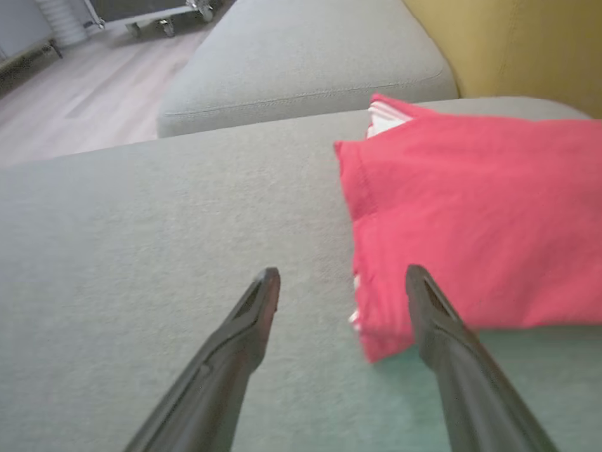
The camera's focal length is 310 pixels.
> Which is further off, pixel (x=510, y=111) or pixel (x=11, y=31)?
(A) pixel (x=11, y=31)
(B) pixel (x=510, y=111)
(A) pixel (x=11, y=31)
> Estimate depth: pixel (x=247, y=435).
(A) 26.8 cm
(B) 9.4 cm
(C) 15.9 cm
(C) 15.9 cm
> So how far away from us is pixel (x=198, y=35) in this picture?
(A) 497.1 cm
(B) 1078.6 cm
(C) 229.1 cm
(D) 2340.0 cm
(C) 229.1 cm
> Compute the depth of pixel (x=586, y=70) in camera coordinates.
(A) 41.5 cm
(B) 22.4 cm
(A) 41.5 cm
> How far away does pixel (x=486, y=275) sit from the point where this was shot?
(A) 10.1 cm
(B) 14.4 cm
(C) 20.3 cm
(B) 14.4 cm
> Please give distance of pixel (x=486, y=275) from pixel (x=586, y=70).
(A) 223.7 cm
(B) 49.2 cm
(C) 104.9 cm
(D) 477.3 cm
(B) 49.2 cm
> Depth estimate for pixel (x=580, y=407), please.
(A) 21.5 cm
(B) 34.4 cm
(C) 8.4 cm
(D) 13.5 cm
(D) 13.5 cm
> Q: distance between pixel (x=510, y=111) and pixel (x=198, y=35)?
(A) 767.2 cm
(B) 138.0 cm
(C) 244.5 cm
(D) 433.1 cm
(C) 244.5 cm
